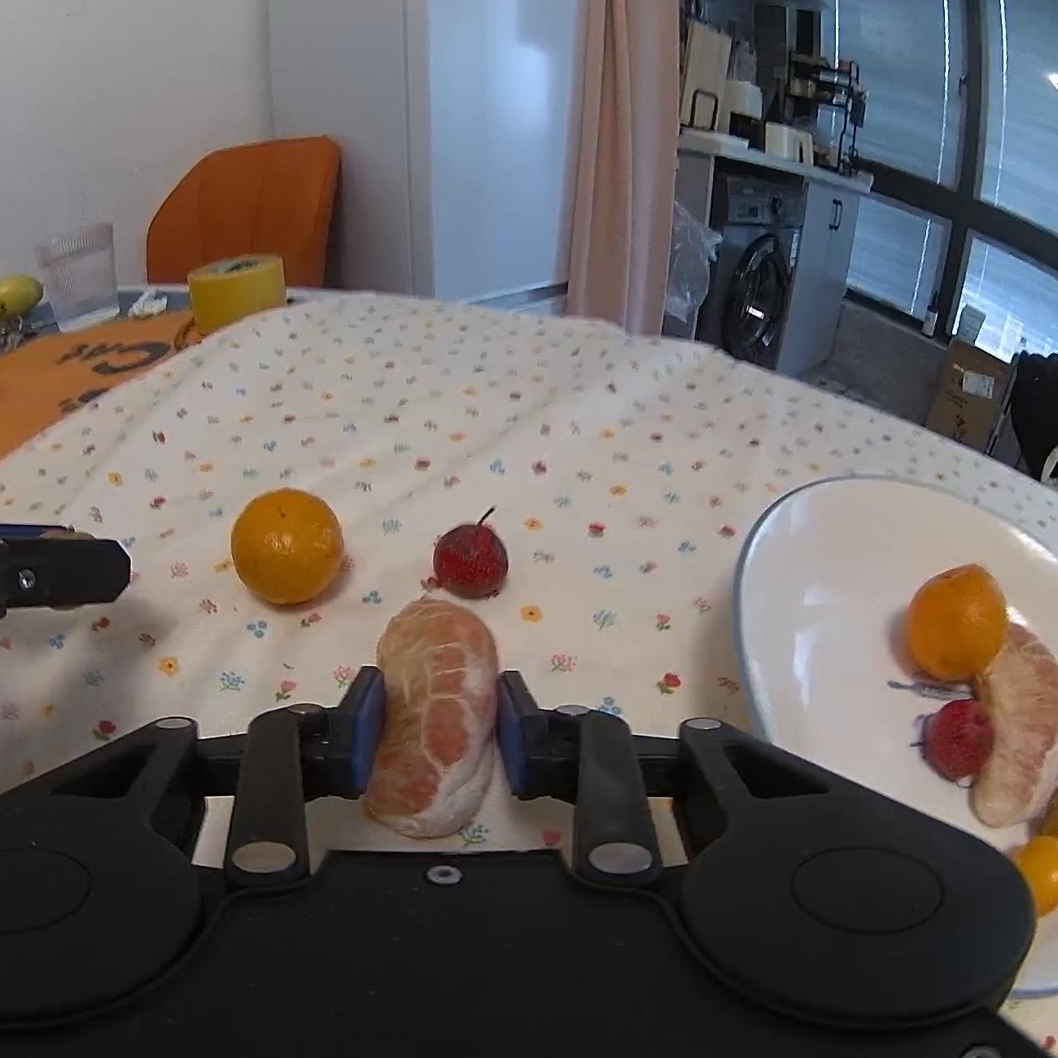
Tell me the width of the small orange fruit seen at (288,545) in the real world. about 4 cm
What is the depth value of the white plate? about 19 cm
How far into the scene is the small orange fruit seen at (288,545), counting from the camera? about 19 cm
